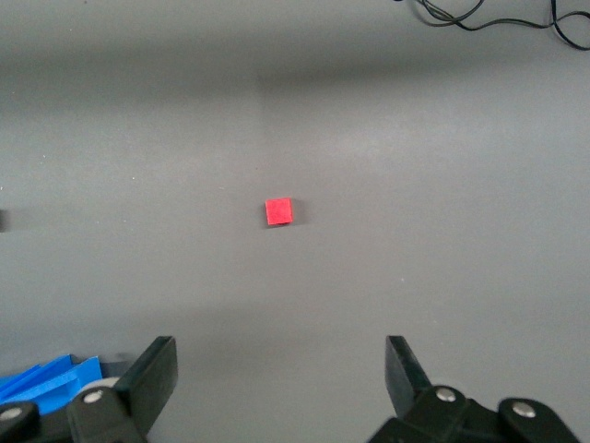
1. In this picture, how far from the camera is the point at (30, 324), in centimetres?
58.2
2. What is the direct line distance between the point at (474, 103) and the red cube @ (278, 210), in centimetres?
34.3
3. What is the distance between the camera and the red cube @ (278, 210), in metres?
0.532
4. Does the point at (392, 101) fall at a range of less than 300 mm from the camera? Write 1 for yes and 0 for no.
0
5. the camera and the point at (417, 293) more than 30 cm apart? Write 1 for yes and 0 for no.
1
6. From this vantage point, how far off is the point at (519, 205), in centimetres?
55.3
